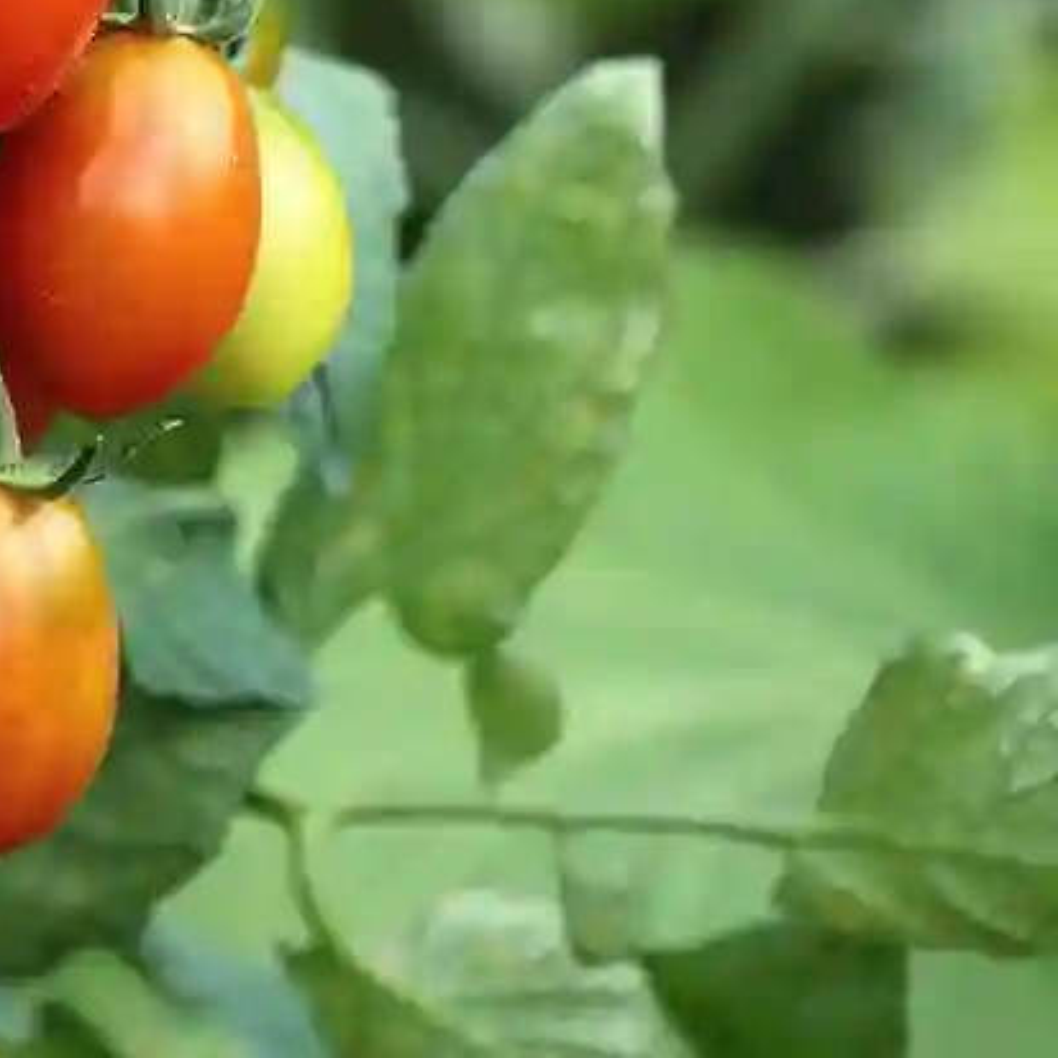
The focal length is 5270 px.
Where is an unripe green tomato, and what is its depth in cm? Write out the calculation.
Pixel: (285, 272)
Opposite edges: (262, 408), (308, 129)
Size in the image = √((308 - 262)² + (408 - 129)²) = 283 px
True size ≈ 2.9 cm
Depth = focal length · true size / size in the image = 5270 · 2.9 / 283 = 54.0 cm
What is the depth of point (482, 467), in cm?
61.2
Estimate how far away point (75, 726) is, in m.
0.511
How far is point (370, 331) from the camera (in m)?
0.599
